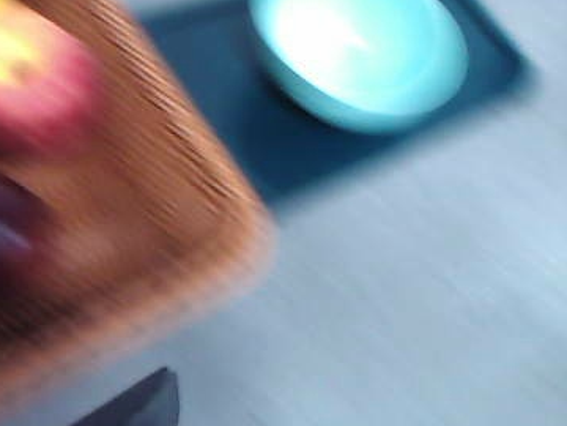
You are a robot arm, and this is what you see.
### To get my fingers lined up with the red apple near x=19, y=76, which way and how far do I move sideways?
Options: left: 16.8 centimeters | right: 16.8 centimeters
left: 16.8 centimeters

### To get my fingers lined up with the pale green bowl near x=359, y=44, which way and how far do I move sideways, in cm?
Left: 1.5 centimeters

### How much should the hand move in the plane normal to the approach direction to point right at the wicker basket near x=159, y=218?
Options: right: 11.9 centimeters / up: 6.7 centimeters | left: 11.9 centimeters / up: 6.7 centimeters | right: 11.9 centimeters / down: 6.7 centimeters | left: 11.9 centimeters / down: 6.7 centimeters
left: 11.9 centimeters / down: 6.7 centimeters

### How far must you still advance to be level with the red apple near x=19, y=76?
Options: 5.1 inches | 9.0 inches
9.0 inches

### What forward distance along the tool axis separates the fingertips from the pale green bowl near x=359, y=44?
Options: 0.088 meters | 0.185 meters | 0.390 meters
0.390 meters

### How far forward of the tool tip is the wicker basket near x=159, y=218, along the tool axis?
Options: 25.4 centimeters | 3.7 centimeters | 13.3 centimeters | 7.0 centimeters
25.4 centimeters

